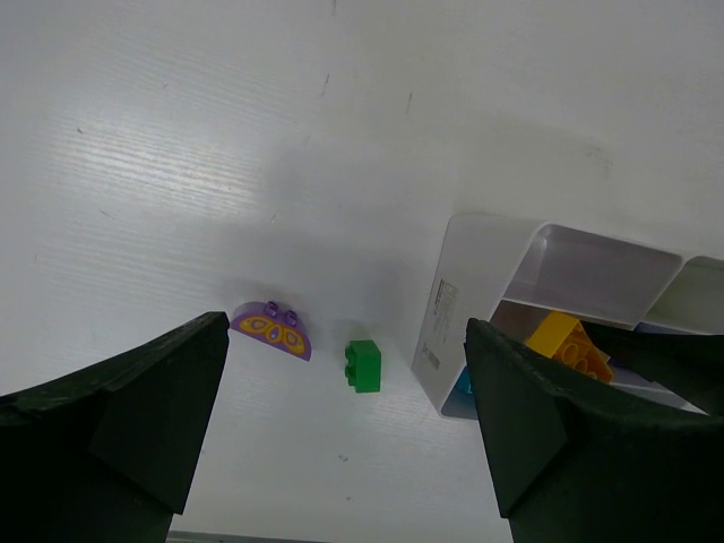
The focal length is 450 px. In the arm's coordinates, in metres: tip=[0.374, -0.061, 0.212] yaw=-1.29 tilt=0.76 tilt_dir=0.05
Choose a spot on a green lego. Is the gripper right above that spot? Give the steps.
Green lego: pixel (363, 370)
Going straight down, the gripper lands at: (299, 260)
Gap right in the picture: about 0.045 m
Gap up in the picture: about -0.082 m
Picture right, in the arm's axes = (cos(yaw), sin(yaw)) = (cos(-1.29), sin(-1.29)) = (0.277, -0.961)
Picture up, in the arm's axes = (-sin(yaw), cos(yaw)) = (0.961, 0.277)
Move = gap right * picture right + gap up * picture up = 0.045 * (0.277, -0.961) + (-0.082) * (0.961, 0.277) = (-0.066, -0.066) m
Target = tip + move = (0.374, -0.061) + (-0.066, -0.066) = (0.308, -0.127) m
Length of the move = sqrt((-0.066)^2 + (-0.066)^2) = 0.093 m
Lined up (within 0.02 m)? 0.093 >= 0.02, so no
